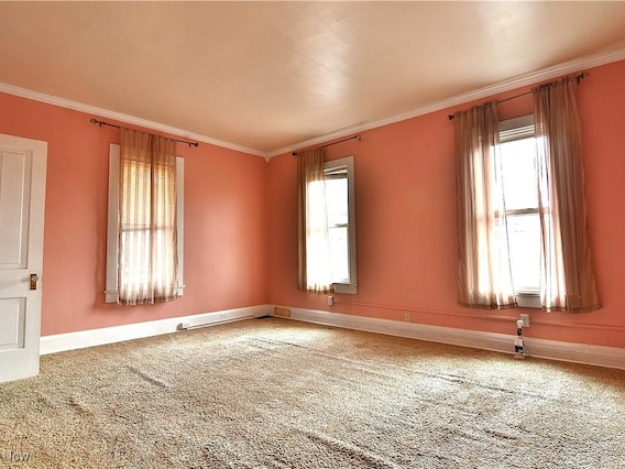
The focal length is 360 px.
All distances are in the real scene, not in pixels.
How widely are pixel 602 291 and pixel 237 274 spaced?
457 centimetres

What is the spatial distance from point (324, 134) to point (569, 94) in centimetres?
305

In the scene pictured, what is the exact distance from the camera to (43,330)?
3881mm

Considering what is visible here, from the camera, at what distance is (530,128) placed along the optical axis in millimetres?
3594

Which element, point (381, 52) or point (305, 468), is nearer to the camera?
point (305, 468)

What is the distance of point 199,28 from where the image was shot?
9.26 feet

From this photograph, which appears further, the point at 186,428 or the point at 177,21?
the point at 177,21

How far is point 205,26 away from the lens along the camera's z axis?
2.81 m

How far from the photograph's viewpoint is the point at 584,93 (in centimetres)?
332

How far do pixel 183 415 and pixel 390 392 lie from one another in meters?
1.44

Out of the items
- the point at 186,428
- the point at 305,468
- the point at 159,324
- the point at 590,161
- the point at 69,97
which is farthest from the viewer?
the point at 159,324

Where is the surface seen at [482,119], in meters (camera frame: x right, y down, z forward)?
(1.82, -1.23, 3.85)

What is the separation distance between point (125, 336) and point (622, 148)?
18.0 ft

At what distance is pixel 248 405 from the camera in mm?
2483

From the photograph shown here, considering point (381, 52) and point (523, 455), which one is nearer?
point (523, 455)

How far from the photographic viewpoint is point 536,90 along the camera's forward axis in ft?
11.5

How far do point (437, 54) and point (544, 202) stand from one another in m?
1.69

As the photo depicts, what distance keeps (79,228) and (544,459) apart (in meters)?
4.63

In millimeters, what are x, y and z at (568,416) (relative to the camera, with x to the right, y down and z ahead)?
(1590, 1131, 2232)

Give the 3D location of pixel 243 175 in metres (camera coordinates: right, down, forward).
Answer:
(-1.12, -0.96, 5.96)

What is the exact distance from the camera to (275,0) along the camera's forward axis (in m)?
2.51

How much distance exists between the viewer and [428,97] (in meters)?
4.13

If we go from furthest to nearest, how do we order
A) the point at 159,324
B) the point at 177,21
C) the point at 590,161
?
the point at 159,324 > the point at 590,161 > the point at 177,21
